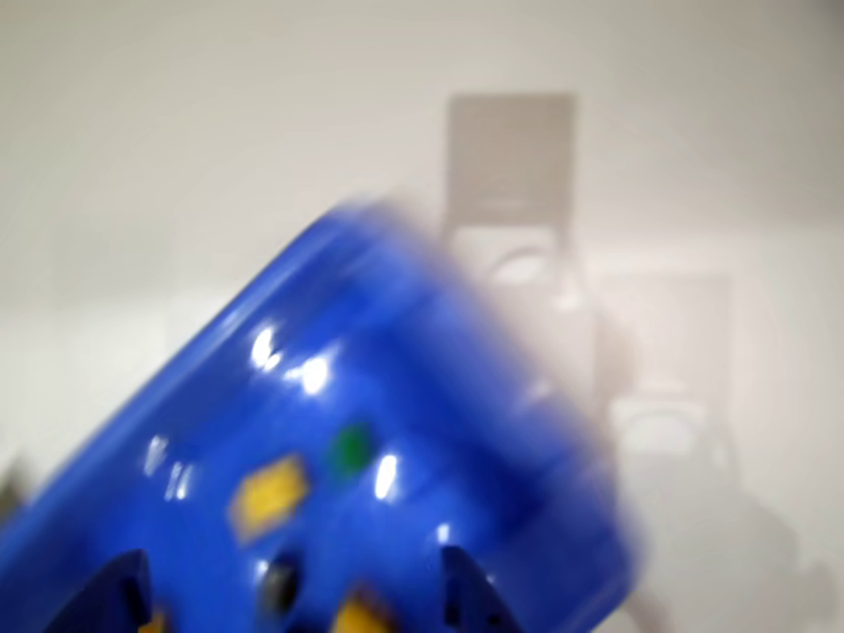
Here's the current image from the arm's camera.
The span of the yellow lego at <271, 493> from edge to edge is 2.4 centimeters.
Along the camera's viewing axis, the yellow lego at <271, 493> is 19.5 centimeters out.
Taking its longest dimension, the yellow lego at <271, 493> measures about 3.7 centimeters.
